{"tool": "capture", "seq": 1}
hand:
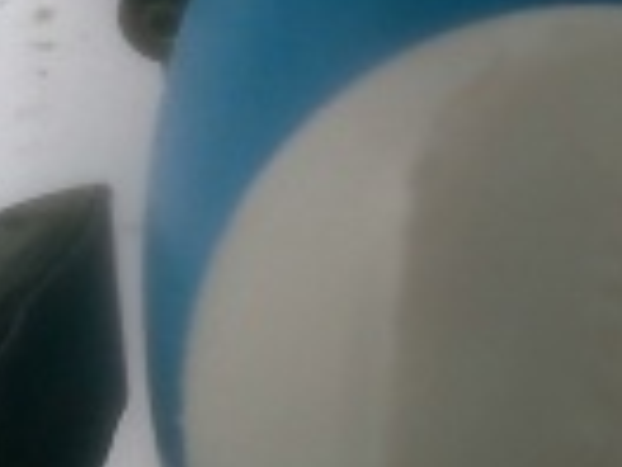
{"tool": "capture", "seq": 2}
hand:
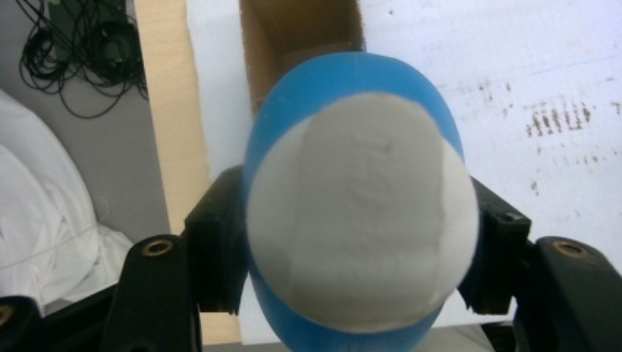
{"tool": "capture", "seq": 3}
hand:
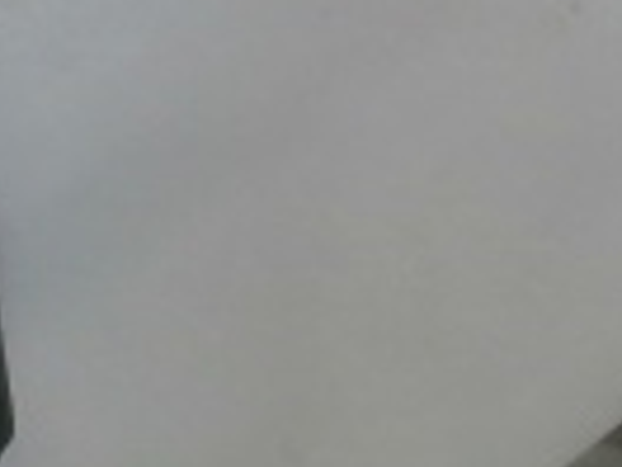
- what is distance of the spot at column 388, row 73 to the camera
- It's about 0.322 meters away.
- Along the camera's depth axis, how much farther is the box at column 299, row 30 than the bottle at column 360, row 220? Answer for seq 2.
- by 0.303 meters
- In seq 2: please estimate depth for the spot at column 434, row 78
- The depth is 0.403 meters.
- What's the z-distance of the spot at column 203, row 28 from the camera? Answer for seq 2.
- Looks like 0.452 meters.
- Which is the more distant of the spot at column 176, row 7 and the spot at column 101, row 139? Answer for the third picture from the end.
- The spot at column 101, row 139 lies farther out.
